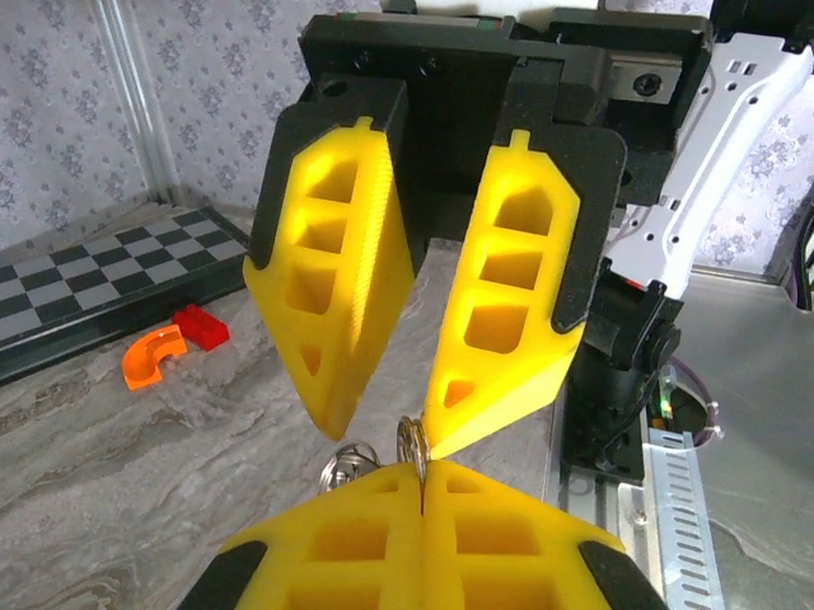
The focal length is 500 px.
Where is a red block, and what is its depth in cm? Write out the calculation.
Pixel: (199, 327)
Edges: (191, 341), (209, 314)
Apparent size = sqrt((209 - 191)^2 + (341 - 314)^2) = 32 px
Real size ≈ 3.6 cm
Distance from the camera = focal length * real size / apparent size = 500 * 3.6 / 32 = 56.2 cm
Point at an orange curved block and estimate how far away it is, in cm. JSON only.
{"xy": [165, 342], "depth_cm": 53.9}
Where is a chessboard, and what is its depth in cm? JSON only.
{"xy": [74, 299], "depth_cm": 55.7}
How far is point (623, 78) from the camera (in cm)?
11.1
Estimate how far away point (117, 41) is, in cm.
76.0
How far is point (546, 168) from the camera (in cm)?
9.7
